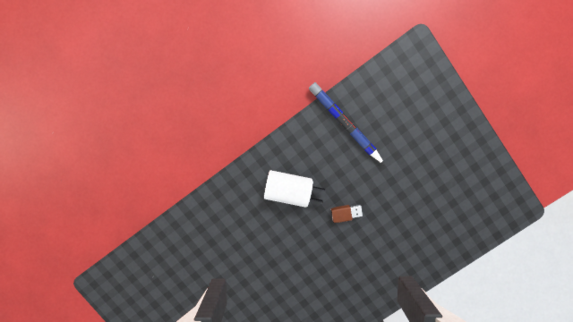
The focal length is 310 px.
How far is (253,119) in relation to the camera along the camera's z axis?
0.333m

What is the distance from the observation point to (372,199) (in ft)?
1.123

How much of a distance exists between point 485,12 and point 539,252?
58.33 inches

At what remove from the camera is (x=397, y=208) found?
1.128 ft

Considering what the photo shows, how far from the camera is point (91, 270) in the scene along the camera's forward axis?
1.173 feet

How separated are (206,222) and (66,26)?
25.4 centimetres

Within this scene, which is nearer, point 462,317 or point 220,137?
point 220,137

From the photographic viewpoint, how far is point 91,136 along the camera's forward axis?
1.107 feet

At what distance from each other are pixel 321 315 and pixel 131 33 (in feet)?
1.245

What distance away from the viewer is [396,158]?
13.21 inches

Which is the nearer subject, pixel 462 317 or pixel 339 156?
pixel 339 156

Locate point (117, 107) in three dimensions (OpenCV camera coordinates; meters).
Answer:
(-0.183, -0.058, 0.333)

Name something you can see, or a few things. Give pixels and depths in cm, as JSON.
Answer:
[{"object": "pen", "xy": [345, 121], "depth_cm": 32.0}, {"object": "plug", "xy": [290, 189], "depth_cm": 31.3}]

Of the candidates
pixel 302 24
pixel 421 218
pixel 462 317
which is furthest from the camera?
pixel 462 317

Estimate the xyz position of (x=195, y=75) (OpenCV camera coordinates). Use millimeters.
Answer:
(-97, -91, 327)

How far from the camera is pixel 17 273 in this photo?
36.2cm

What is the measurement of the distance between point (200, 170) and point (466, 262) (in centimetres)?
32.2

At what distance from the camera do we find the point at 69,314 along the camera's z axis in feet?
1.211
